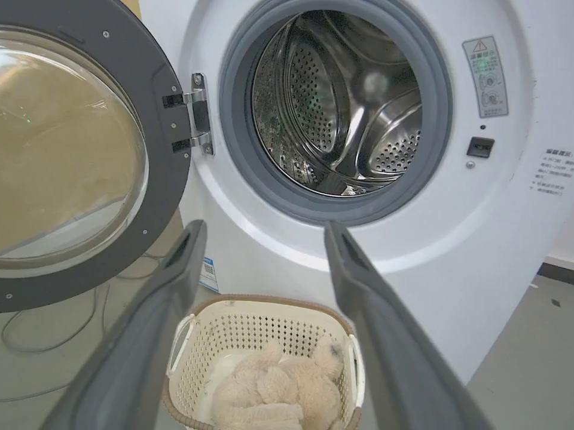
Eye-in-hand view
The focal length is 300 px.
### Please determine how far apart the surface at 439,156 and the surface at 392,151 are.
0.413 metres

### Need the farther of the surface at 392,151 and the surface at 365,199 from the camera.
the surface at 392,151

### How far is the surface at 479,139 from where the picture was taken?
0.347 metres

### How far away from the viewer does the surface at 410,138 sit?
0.744 metres

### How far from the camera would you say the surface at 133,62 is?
0.391 metres

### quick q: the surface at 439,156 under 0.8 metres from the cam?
yes

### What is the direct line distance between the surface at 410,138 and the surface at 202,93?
0.515 metres

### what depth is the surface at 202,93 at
0.489 metres

